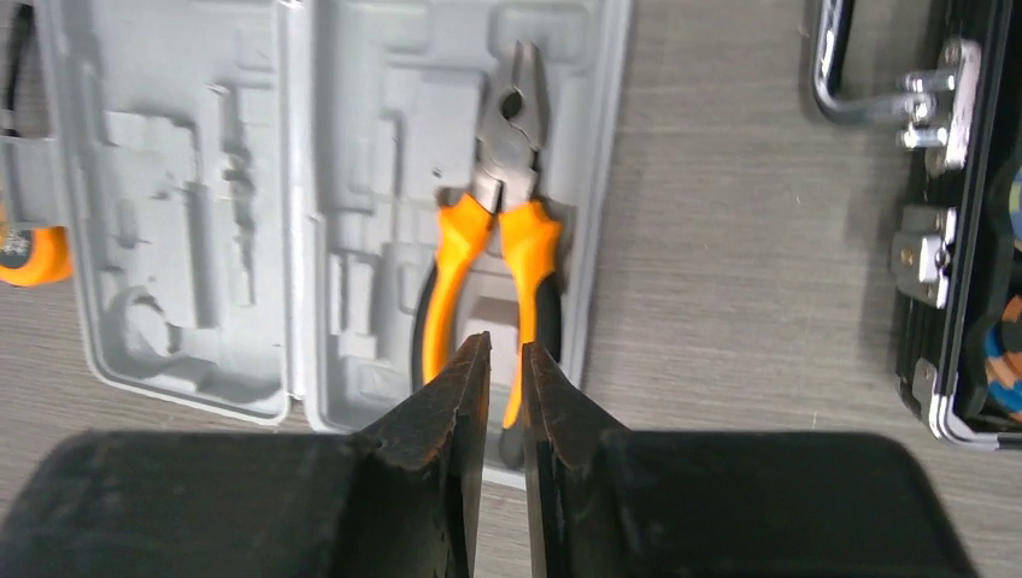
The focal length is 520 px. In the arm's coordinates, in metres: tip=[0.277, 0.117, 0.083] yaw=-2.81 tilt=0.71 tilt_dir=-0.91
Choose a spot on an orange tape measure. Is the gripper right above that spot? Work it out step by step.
Orange tape measure: pixel (33, 249)
Where the gripper would land: (540, 310)
Error right in the picture ≈ -0.265 m
Error up in the picture ≈ 0.011 m
Picture right, in the arm's axes = (cos(yaw), sin(yaw)) = (cos(-2.81), sin(-2.81)) = (-0.946, -0.326)
Picture up, in the arm's axes = (-sin(yaw), cos(yaw)) = (0.326, -0.946)
Move = error right × picture right + error up × picture up = -0.265 × (-0.946, -0.326) + 0.011 × (0.326, -0.946) = (0.254, 0.076) m
Target = tip + move = (0.277, 0.117) + (0.254, 0.076) = (0.531, 0.193) m
Distance to move = √(0.254² + 0.076²) = 0.265 m
Lined up (within 0.02 m)? 0.265 ≥ 0.02, so no
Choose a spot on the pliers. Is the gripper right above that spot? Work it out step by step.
Pliers: pixel (501, 199)
Where the gripper would land: (540, 310)
Error right in the picture ≈ -0.017 m
Error up in the picture ≈ 0.040 m
Picture right, in the arm's axes = (cos(yaw), sin(yaw)) = (cos(-2.81), sin(-2.81)) = (-0.946, -0.326)
Picture up, in the arm's axes = (-sin(yaw), cos(yaw)) = (0.326, -0.946)
Move = error right × picture right + error up × picture up = -0.017 × (-0.946, -0.326) + 0.040 × (0.326, -0.946) = (0.029, -0.032) m
Target = tip + move = (0.277, 0.117) + (0.029, -0.032) = (0.306, 0.085) m
Distance to move = √(0.029² + (-0.032)²) = 0.043 m
Lined up (within 0.02 m)? 0.043 ≥ 0.02, so no
